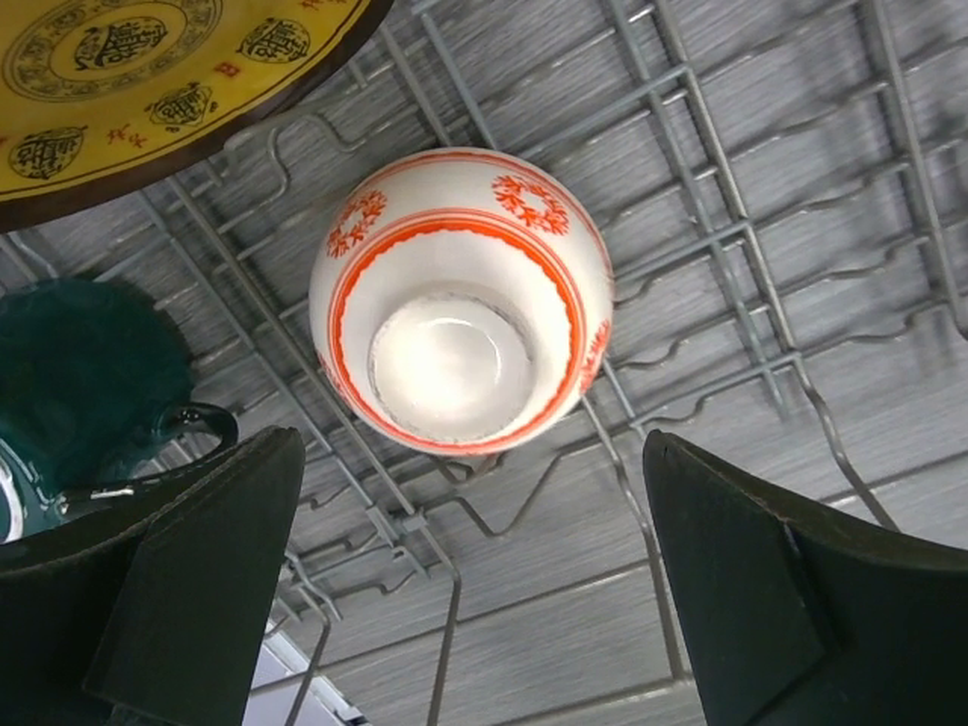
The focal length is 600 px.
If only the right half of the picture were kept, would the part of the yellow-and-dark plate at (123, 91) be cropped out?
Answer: yes
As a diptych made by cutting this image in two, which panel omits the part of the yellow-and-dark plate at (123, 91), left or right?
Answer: right
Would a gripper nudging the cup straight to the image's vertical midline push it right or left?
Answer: right
